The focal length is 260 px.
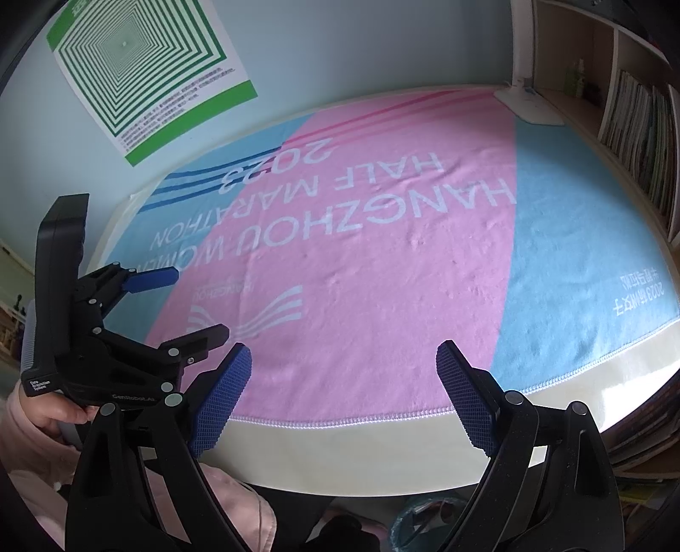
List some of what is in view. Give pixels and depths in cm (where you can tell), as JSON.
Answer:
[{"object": "green-striped poster", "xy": [145, 71]}, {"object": "cream table", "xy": [360, 449], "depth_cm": 18.0}, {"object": "bluish liner", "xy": [424, 526]}]

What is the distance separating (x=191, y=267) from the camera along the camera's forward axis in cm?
34.2

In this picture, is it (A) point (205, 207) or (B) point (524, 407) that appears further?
(A) point (205, 207)

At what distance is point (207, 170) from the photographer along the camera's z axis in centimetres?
49.5

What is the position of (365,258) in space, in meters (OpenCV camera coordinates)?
(0.024, -0.019, 0.268)

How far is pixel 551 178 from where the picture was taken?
0.826ft

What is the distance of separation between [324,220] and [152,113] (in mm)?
621

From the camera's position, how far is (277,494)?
0.173 meters

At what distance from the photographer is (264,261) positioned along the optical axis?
0.304 metres

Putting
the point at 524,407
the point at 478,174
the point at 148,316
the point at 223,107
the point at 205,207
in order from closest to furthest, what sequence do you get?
the point at 524,407 < the point at 478,174 < the point at 148,316 < the point at 205,207 < the point at 223,107

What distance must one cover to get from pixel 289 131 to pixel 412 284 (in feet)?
1.377

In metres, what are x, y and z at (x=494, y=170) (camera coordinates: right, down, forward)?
(0.202, -0.141, 0.282)

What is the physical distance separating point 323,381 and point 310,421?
0.038m

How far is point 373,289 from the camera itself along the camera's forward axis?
0.248 meters

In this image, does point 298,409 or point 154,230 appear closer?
point 298,409

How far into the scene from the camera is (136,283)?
0.182m

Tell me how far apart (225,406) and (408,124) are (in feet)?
1.488

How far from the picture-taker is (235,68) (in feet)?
1.334
